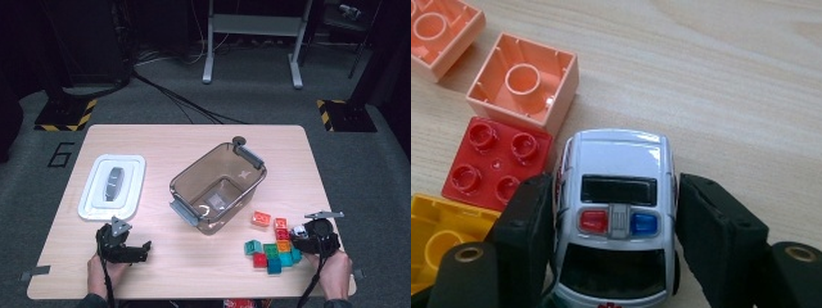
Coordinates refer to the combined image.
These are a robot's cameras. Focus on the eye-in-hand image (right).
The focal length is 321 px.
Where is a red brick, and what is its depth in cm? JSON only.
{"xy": [497, 161], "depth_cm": 11.3}
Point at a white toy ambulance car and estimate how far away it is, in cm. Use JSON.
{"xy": [616, 221], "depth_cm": 7.0}
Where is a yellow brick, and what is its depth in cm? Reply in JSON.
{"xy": [435, 243], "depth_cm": 10.4}
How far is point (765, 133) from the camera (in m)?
0.135
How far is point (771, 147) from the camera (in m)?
0.133
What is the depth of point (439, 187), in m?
0.132
